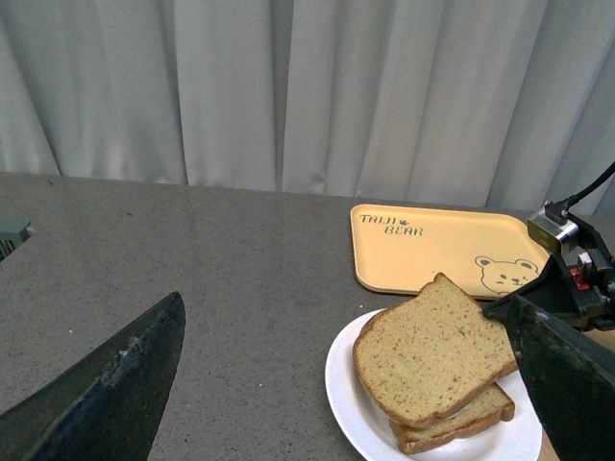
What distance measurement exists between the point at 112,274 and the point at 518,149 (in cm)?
71.5

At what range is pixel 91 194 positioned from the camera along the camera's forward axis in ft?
2.33

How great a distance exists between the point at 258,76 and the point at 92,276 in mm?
401

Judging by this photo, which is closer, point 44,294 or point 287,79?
point 44,294

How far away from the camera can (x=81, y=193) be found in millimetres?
713

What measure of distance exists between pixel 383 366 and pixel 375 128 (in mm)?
440

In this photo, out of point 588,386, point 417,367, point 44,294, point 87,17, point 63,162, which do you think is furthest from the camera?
point 63,162

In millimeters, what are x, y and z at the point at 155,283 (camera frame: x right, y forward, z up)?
(-204, 513, -64)

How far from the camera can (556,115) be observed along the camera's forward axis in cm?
65.4

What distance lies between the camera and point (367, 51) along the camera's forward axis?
0.61 m

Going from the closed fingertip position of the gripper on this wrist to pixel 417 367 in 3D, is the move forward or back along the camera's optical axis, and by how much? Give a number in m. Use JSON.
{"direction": "forward", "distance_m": 0.242}

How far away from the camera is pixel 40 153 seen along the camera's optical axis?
73.9 cm

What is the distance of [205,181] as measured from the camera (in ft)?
2.49

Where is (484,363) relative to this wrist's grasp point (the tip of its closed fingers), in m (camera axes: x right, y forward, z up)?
(0.150, 0.240, -0.093)

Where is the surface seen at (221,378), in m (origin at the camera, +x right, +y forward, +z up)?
(-0.088, 0.394, -0.147)

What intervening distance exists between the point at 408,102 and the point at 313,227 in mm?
261

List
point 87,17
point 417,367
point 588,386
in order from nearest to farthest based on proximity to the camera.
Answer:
point 588,386 < point 417,367 < point 87,17

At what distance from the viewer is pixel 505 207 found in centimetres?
76.7

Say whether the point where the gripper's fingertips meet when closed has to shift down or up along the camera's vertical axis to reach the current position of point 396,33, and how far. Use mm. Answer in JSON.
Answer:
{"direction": "up", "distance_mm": 327}

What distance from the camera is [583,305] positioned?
325 millimetres

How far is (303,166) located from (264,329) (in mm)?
364

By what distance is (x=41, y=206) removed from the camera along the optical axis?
66.7cm

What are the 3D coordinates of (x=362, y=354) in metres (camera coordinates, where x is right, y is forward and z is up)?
(0.053, 0.363, -0.112)

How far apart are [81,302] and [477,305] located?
467 mm

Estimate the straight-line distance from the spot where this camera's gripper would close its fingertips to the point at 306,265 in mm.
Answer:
466

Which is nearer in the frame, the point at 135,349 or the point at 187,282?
the point at 135,349
